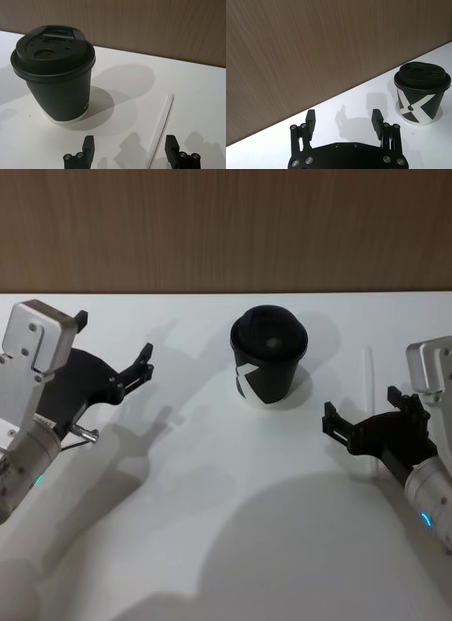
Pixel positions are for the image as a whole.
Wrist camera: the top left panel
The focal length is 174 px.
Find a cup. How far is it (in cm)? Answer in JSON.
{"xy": [56, 73], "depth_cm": 16.6}
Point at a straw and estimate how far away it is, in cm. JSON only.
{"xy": [162, 124], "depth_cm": 25.1}
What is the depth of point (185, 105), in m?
0.283
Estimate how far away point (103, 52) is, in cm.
37.9
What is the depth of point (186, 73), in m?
0.345
